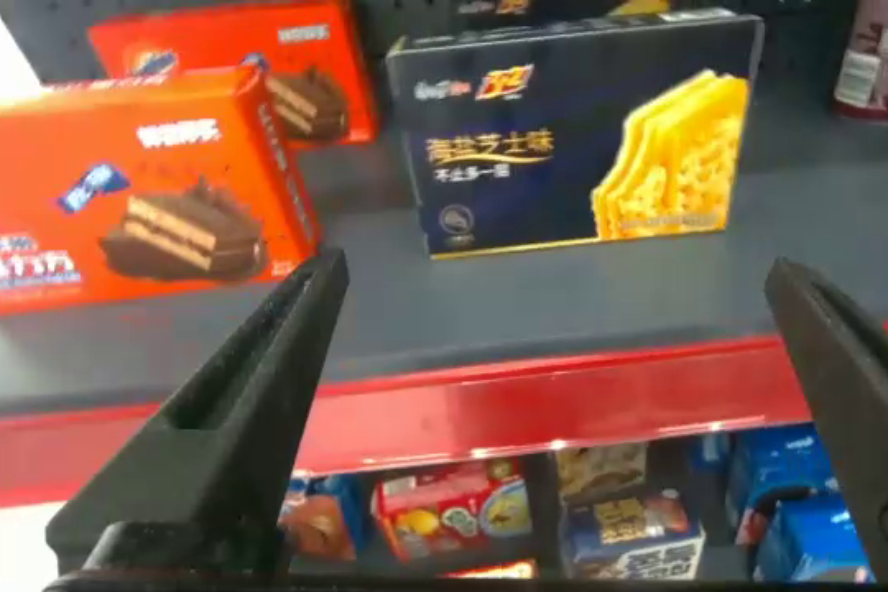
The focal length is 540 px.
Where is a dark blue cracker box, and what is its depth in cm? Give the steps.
Pixel: (633, 535)
Endpoints: (564, 534), (704, 534)
Size in the image = 704 - 564 = 140 px
True size ≈ 11.1 cm
Distance = focal length × true size / size in the image = 540 × 11.1 / 140 = 42.8 cm
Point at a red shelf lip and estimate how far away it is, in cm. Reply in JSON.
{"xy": [545, 403], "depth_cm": 23.6}
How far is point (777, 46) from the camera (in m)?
0.459
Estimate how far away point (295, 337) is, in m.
0.095
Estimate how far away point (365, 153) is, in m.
0.413
